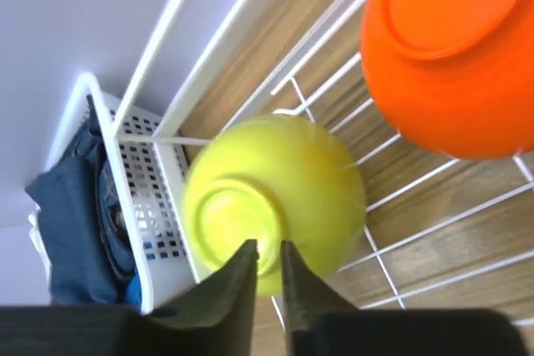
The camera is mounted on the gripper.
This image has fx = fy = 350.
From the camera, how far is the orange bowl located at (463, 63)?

~12.0 centimetres.

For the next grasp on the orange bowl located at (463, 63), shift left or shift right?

Right.

